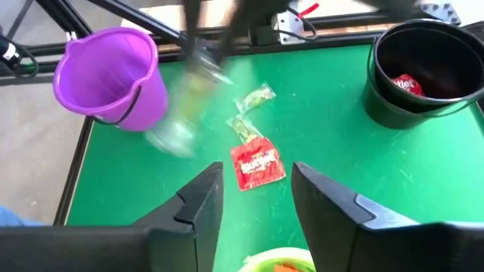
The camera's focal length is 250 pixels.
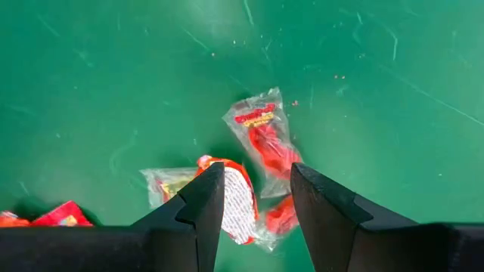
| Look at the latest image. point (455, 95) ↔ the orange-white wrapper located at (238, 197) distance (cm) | 14.1 |
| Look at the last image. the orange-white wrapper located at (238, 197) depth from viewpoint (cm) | 16.2 |
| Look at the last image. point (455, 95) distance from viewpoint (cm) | 13.9 |
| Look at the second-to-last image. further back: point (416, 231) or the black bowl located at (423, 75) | black bowl located at (423, 75) |
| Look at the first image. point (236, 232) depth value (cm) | 38.0 |
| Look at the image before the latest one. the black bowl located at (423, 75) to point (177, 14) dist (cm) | 54.6 |
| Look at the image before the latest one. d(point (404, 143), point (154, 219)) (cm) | 45.6 |
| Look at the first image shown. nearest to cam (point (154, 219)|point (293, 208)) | point (154, 219) |
